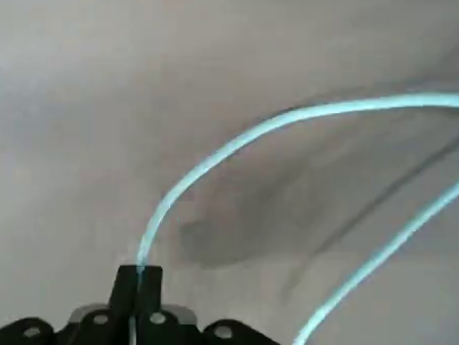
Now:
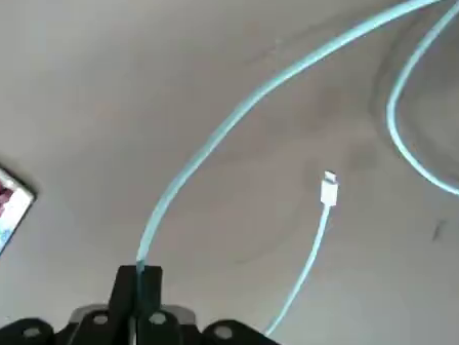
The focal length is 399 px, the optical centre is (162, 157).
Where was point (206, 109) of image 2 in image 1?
[48, 303]
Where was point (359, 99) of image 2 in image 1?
hidden
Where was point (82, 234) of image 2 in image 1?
out of view
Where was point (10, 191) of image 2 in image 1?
out of view
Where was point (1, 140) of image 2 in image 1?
out of view
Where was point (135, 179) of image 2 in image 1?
out of view
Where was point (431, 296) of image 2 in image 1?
out of view
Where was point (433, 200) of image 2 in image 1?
out of view
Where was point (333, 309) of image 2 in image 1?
out of view
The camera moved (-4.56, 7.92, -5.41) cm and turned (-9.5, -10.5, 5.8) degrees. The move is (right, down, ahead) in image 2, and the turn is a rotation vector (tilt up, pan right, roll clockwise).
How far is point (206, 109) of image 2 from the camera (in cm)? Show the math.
In image 1: (48, 303)
Lens distortion: small
With the camera's turn undone = (48, 303) rotated by (9.5, 10.5, -5.8) degrees = (138, 235)
Disparity in y = 235 - 109 = 126 px
Pixels from centre = 235 - 157 = 78 px
Depth = (focal length * move down - pixels from centre * move ahead) / disparity = (399 * 7.92 - 78 * (-5.41)) / 126 = (3160.08 - (-421.98)) / 126 = 3582.06 / 126 = 28.4 cm
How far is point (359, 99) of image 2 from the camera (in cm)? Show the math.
In image 1: hidden, so can't triangulate
Depth ~ 24.6 cm
